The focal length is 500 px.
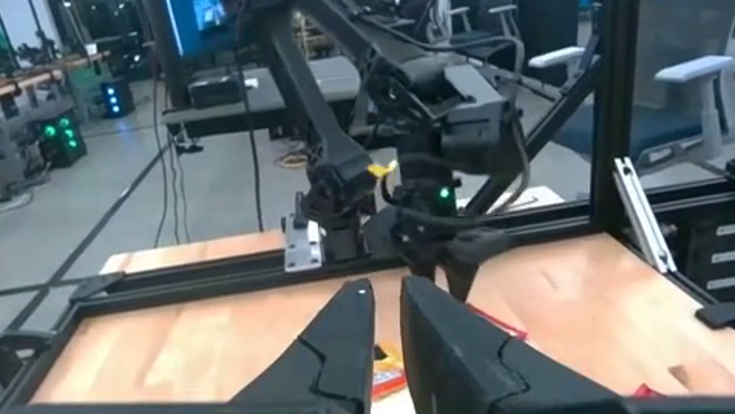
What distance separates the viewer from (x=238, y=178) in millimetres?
3313

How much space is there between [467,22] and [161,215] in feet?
10.96

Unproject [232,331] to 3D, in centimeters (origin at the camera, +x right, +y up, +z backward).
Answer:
(-15.9, -14.5, -57.7)

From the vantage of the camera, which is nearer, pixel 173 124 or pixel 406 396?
pixel 406 396

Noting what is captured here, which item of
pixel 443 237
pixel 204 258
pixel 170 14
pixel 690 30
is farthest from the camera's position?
pixel 690 30

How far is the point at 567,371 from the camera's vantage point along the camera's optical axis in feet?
0.22

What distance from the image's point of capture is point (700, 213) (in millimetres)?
698

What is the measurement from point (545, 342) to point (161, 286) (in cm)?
48.2

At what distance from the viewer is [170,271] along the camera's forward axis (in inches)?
26.87

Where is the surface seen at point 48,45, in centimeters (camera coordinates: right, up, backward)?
(-278.1, 140.7, -413.7)

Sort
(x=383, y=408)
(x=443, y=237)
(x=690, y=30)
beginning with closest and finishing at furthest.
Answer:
(x=383, y=408)
(x=443, y=237)
(x=690, y=30)

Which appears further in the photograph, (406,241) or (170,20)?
(170,20)

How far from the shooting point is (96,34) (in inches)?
171.31

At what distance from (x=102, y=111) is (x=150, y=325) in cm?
472.5

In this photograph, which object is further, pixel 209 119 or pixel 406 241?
pixel 209 119

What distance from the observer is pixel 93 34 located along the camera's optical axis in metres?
4.34

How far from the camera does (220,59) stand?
3.841ft

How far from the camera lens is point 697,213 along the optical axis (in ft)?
2.29

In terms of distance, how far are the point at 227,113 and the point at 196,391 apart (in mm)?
715

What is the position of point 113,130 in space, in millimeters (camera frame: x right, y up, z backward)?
(-2581, 776, -4890)

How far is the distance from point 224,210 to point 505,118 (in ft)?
8.44

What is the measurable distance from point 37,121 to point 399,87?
4483 mm

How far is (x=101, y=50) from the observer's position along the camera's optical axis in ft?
14.47
